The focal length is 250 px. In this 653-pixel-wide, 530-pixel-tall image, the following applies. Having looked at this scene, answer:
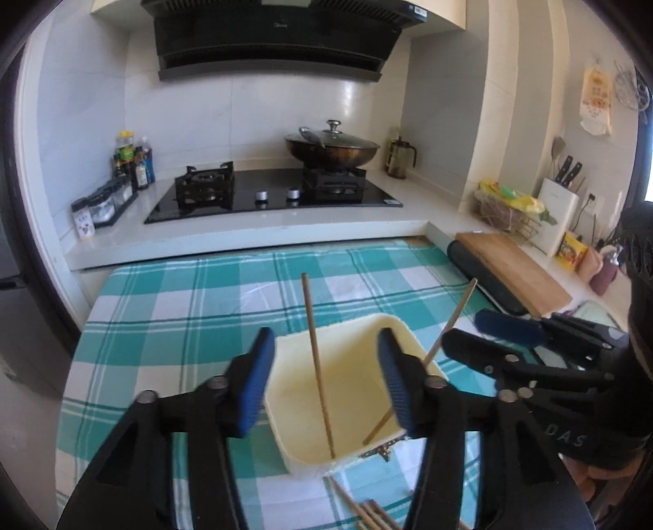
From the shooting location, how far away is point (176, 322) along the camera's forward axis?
382 mm

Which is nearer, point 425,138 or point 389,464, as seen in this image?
point 389,464

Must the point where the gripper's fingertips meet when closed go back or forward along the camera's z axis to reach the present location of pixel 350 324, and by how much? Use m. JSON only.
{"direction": "forward", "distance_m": 0.132}

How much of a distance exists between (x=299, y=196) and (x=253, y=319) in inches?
16.30

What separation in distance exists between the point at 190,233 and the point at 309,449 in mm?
493

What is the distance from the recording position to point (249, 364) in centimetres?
9.1

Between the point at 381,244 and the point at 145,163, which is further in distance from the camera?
the point at 145,163

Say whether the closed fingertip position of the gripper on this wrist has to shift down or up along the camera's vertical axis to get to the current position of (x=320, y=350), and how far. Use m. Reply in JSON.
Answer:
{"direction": "down", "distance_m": 0.051}

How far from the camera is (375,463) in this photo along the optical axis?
9.27 inches

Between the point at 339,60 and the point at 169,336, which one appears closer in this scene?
the point at 169,336

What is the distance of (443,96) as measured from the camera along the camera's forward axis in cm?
74.2

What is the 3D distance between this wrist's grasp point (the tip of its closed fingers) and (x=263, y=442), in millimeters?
225

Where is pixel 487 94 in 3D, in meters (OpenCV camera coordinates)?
(0.551, -0.596, 0.563)

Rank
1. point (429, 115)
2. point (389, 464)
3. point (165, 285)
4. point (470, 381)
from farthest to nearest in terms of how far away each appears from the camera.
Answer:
1. point (429, 115)
2. point (165, 285)
3. point (470, 381)
4. point (389, 464)

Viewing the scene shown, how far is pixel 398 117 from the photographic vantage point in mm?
1034

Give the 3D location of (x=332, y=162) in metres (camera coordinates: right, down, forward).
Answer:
(0.023, -0.326, 0.713)

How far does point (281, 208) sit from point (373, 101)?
0.77m

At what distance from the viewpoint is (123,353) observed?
1.001 ft

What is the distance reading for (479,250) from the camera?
20.71 inches

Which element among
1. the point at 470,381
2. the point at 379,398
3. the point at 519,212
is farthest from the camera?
the point at 519,212

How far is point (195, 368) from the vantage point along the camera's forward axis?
12.56 inches

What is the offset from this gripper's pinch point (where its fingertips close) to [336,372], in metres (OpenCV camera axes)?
(0.015, 0.094, 0.171)

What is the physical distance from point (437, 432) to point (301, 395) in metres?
0.27

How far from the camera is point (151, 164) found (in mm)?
791

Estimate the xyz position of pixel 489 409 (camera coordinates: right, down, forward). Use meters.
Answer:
(0.060, 0.050, 0.066)

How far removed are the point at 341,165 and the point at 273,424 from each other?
72.3 centimetres

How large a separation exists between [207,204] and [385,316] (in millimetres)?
596
